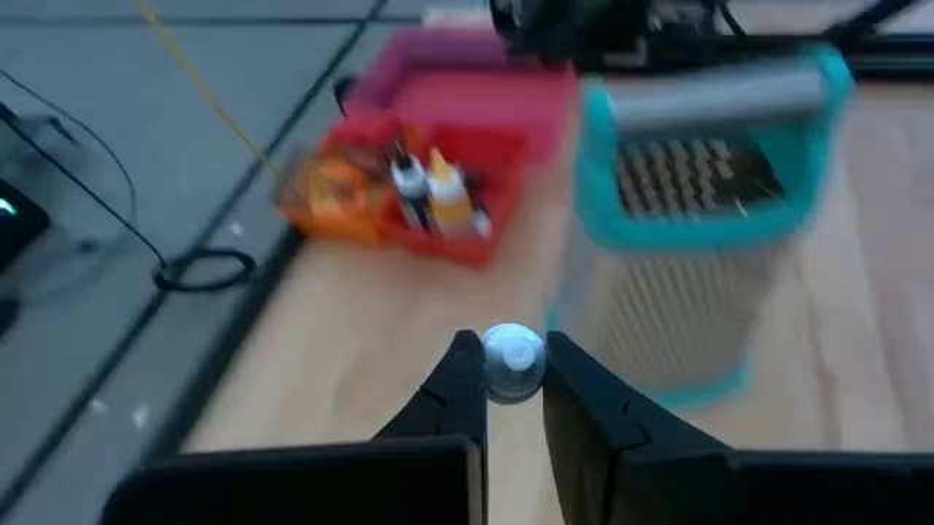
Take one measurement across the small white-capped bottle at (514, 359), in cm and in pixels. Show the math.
True span ≈ 1.7 cm
Edge pixels: (514, 324), (514, 403)
Span in the image = 403 - 324 = 79 px
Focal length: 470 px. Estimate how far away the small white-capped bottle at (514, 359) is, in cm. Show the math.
Depth = focal length × true span / span in the image = 470 × 1.7 / 79 = 10.1 cm
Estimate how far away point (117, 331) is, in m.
1.58
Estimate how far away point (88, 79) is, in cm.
270.1
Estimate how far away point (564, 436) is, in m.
0.08
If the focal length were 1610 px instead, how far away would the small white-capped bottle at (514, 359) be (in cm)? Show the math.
Depth = focal length × true span / span in the image = 1610 × 1.7 / 79 = 34.6 cm
